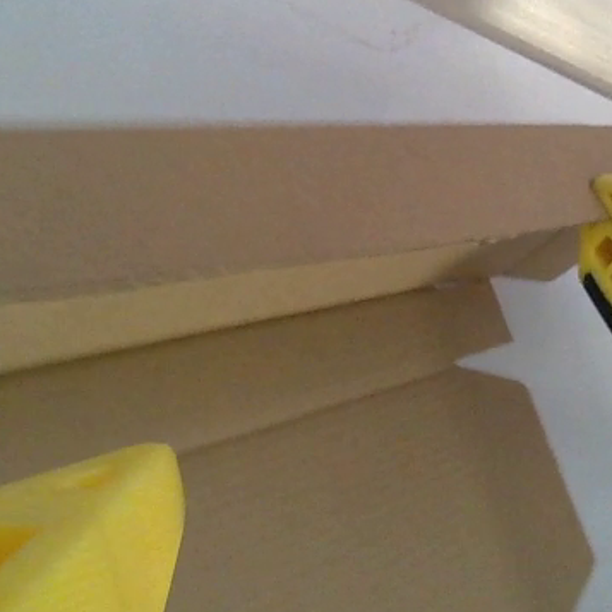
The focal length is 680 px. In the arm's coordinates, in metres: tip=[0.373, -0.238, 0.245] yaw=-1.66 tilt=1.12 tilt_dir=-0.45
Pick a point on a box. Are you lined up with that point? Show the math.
Box: pixel (390, 491)
Spot straight below the gripper: (63, 581)
Offset right in the image ~ 0.145 m
Offset up in the image ~ 0.046 m
Image right, in the arm's axes = (cos(yaw), sin(yaw)) = (cos(-1.66), sin(-1.66)) = (-0.089, -0.996)
Image up, in the arm's axes = (-sin(yaw), cos(yaw)) = (0.996, -0.089)
Move = offset right * image right + offset up * image up = 0.145 * (-0.089, -0.996) + 0.046 * (0.996, -0.089) = (0.033, -0.149) m
Target = tip + move = (0.373, -0.238) + (0.033, -0.149) = (0.406, -0.387) m
Distance to move = sqrt(0.033**2 + (-0.149)**2) = 0.153 m
Lined up (within 0.02 m)? 0.153 >= 0.02, so no
